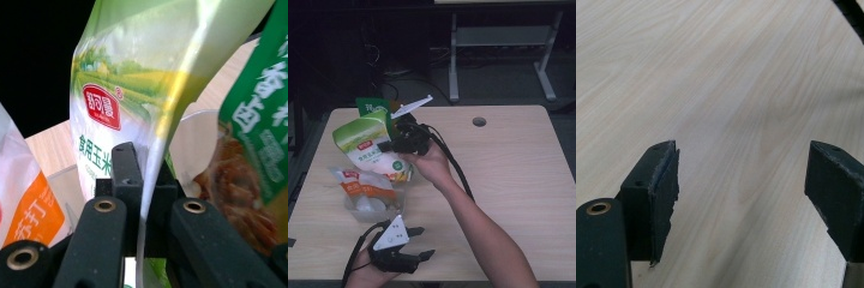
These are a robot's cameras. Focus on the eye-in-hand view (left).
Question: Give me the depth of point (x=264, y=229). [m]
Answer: 0.169 m

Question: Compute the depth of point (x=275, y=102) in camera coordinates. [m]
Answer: 0.178 m

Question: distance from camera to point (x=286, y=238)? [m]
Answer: 0.154 m

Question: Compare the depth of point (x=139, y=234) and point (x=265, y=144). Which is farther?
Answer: point (x=265, y=144)

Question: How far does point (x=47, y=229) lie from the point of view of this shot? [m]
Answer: 0.169 m

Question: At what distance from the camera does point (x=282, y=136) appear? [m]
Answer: 0.166 m

